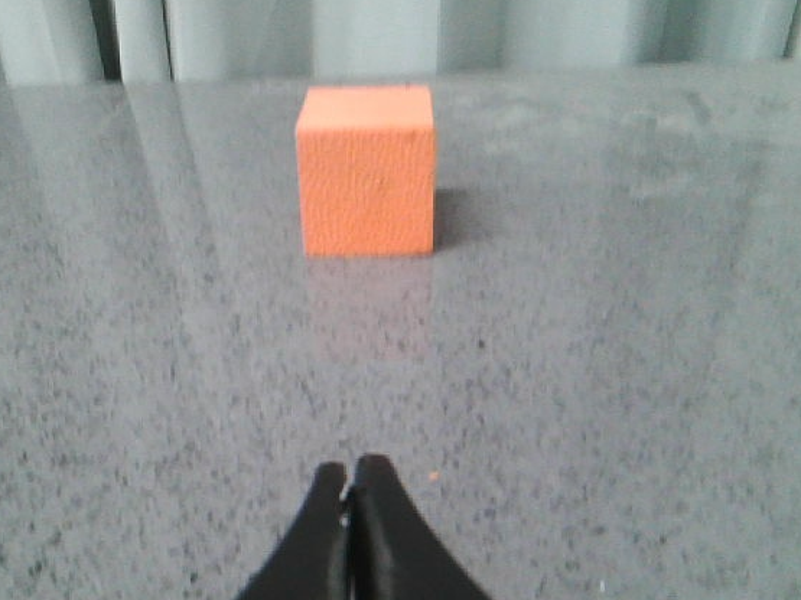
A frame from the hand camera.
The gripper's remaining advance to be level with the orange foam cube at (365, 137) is 20.9 centimetres.
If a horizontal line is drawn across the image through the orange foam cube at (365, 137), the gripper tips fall below it.
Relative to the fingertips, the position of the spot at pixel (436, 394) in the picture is higher.
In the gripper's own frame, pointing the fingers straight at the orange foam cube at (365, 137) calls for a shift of 0.2 centimetres to the right and 3.7 centimetres up.
